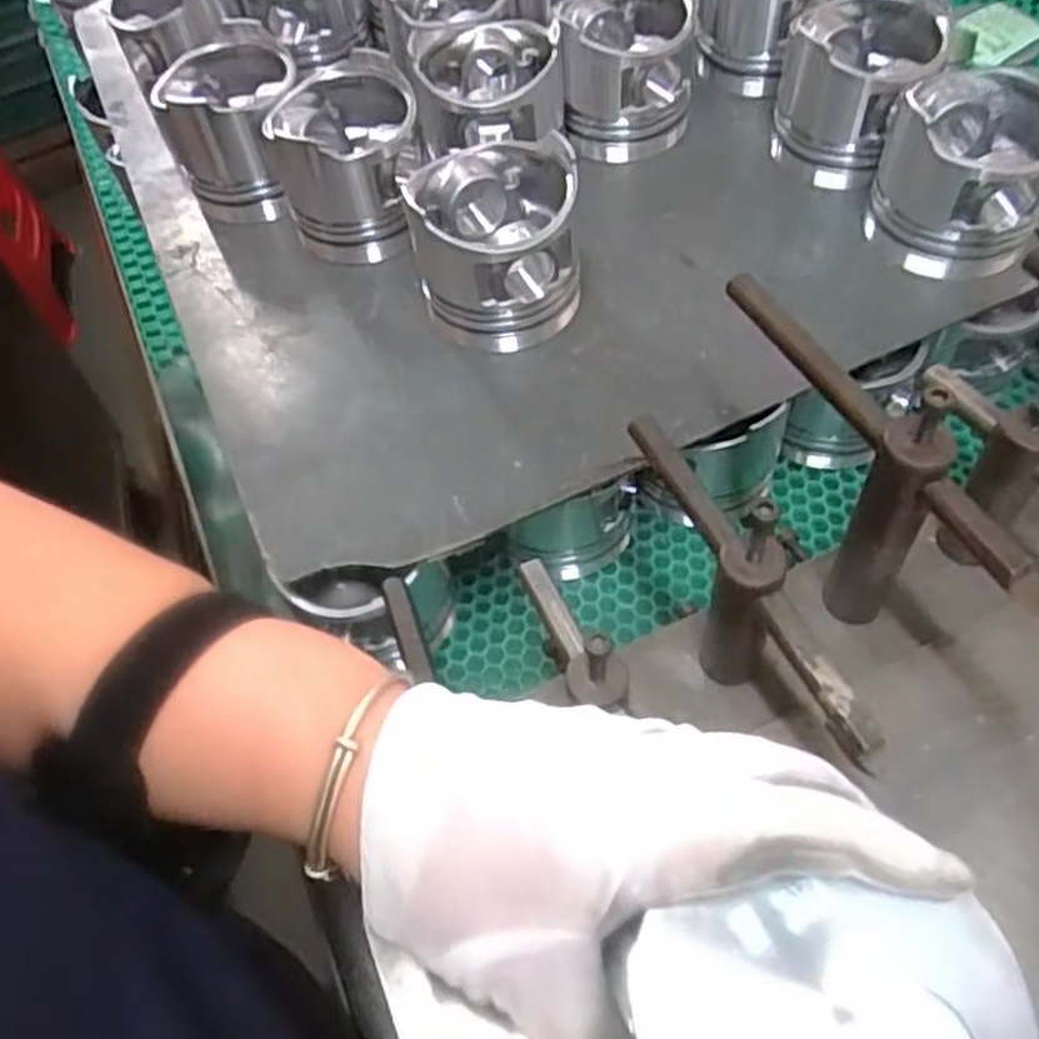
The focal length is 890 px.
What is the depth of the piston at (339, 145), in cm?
57.4
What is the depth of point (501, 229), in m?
0.487
